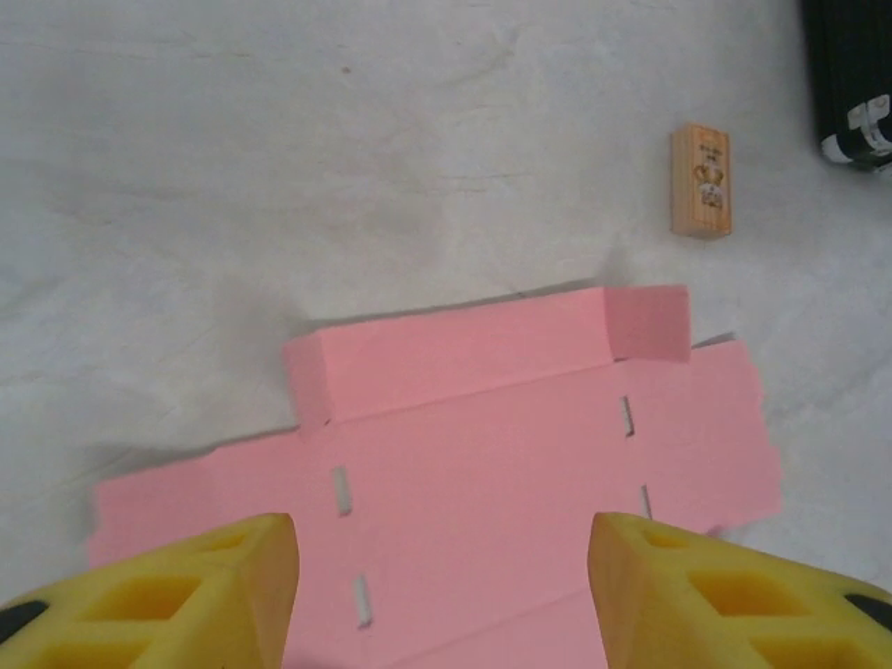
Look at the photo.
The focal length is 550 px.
How do I get my jaws over to the small wooden block? Need all three directions. [centimeters]
It needs 14.5cm to the right, 3.4cm up and 24.5cm forward.

Quick one: fingertip distance to the pink sheet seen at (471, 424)? [centimeters]
The pink sheet is 15.5cm away.

